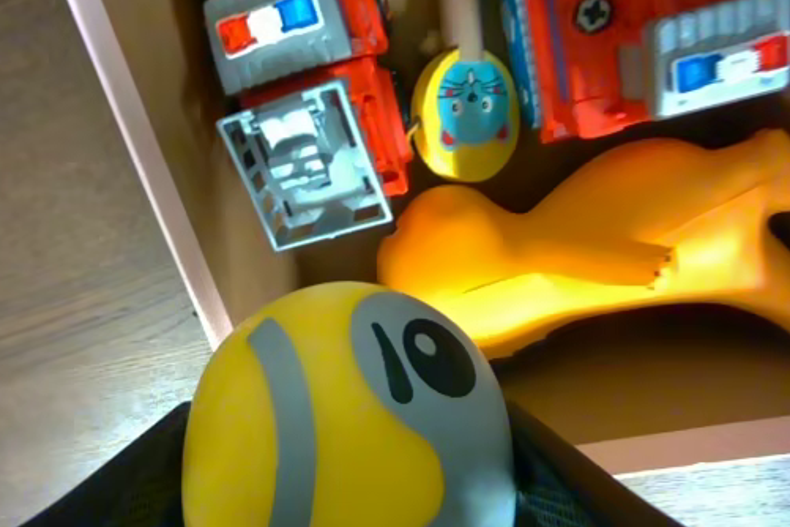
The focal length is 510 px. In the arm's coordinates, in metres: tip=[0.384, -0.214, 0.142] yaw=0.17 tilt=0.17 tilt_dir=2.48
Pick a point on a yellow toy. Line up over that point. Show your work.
Yellow toy: at (349, 425)
Where the gripper would land: (383, 245)
Error right in the picture: about 0.003 m
Error up in the picture: about 0.018 m, ignoring height (the point only appears below the landing spot because of the viewpoint)
Picture right, in the arm's axes = (cos(yaw), sin(yaw)) = (cos(0.17), sin(0.17)) = (0.986, 0.169)
Picture up, in the arm's axes = (-sin(yaw), cos(yaw)) = (-0.169, 0.986)
Move = error right * picture right + error up * picture up = 0.003 * (0.986, 0.169) + 0.018 * (-0.169, 0.986) = (0.000, 0.018) m
Goal = tip + move = (0.384, -0.214) + (0.000, 0.018) = (0.384, -0.196) m
Distance to move = sqrt(0.000^2 + 0.018^2) = 0.018 m
Lined up before moving (within 0.02 m)? 0.018 < 0.02, so yes
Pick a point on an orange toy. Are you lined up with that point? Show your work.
Orange toy: at (647, 235)
Where the gripper would land: (383, 245)
Error right in the picture: about 0.084 m
Error up in the picture: about 0.015 m
Picture right, in the arm's axes = (cos(yaw), sin(yaw)) = (cos(0.17), sin(0.17)) = (0.986, 0.169)
Picture up, in the arm's axes = (-sin(yaw), cos(yaw)) = (-0.169, 0.986)
Move = error right * picture right + error up * picture up = 0.084 * (0.986, 0.169) + 0.015 * (-0.169, 0.986) = (0.080, 0.029) m
Goal = tip + move = (0.384, -0.214) + (0.080, 0.029) = (0.464, -0.185) m
Distance to move = sqrt(0.080^2 + 0.029^2) = 0.085 m
Lined up (within 0.02 m)? 0.085 >= 0.02, so no
